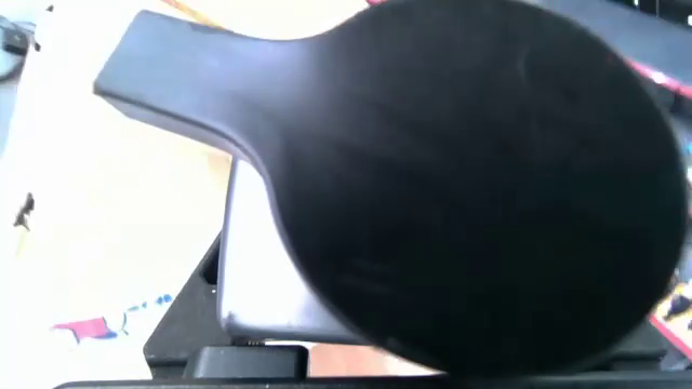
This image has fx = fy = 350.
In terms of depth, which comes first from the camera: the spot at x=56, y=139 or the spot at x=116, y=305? spot at x=116, y=305
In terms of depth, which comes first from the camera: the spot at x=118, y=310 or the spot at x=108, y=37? spot at x=118, y=310
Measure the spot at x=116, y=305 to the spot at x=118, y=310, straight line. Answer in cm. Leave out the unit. 0.7
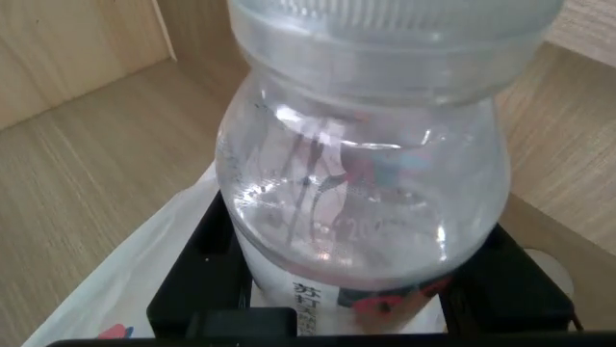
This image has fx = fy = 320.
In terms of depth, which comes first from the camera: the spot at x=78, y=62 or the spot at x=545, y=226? spot at x=545, y=226
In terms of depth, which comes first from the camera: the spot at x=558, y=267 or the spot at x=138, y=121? spot at x=558, y=267
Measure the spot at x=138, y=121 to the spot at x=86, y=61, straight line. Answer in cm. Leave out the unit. 12.1
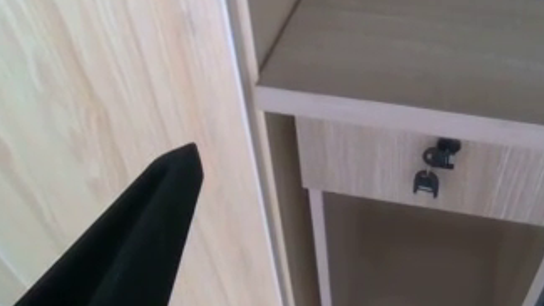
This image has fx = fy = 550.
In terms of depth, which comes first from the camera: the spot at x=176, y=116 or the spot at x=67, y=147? spot at x=176, y=116
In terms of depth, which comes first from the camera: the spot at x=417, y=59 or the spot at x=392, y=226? spot at x=417, y=59
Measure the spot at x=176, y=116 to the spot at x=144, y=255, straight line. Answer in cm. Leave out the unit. 47.5
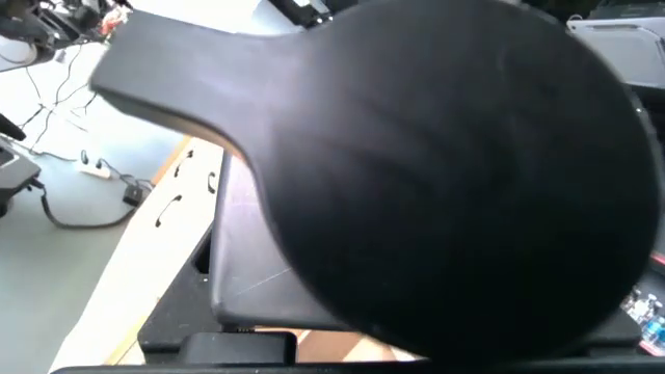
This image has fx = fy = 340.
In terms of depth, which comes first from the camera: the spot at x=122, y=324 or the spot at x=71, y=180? spot at x=122, y=324
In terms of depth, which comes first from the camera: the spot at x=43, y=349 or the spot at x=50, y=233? spot at x=43, y=349
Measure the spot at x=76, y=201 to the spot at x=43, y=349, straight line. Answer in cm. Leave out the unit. 71.0
